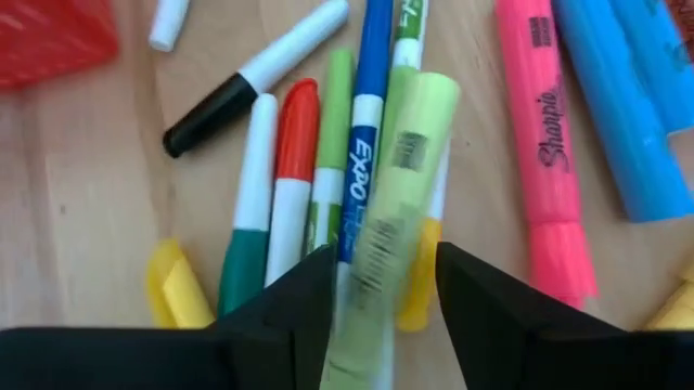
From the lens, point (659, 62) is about 126 millimeters away.
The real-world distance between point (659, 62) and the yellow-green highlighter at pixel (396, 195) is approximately 110 millimeters.
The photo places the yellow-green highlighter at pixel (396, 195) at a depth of 110 millimeters.
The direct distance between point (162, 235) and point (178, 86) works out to 61 millimeters.
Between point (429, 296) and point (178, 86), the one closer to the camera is point (429, 296).
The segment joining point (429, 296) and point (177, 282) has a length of 87 millimeters.
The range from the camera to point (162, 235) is 133 millimeters.
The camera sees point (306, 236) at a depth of 124 millimeters.
